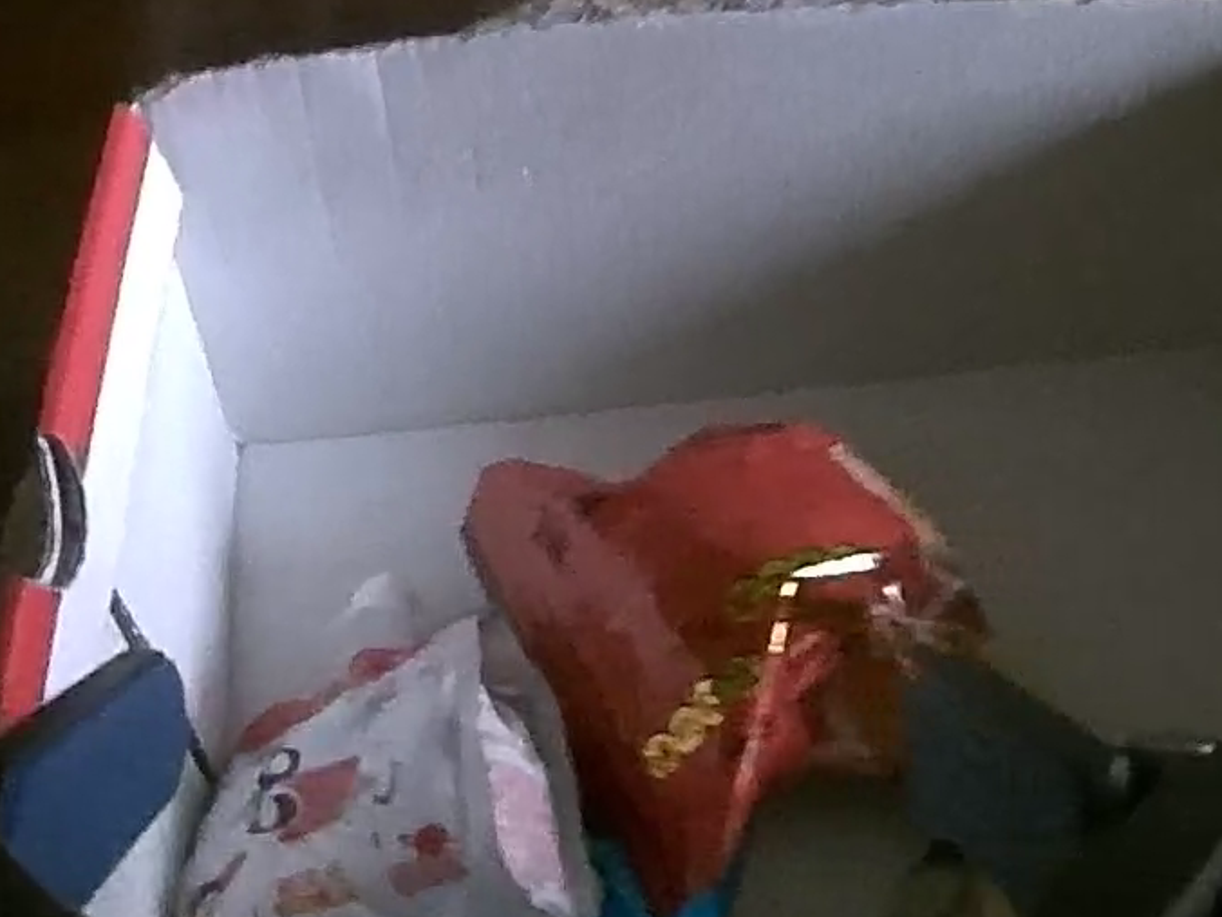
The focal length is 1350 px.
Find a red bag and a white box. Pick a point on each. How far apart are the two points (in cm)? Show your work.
Red bag: pixel (713, 614), depth ≈ 23.8 cm
White box: pixel (1145, 288), depth ≈ 32.6 cm
Offset across the image ≈ 13.9 cm
Depth offset = 32.6 - 23.8 = 8.8 cm
Total distance = √(offset across the image² + depth offset²) = √(13.9² + 8.8²) = 16.5 cm
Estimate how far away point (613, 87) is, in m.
0.28
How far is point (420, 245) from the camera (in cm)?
30.1
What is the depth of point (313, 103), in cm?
27.5
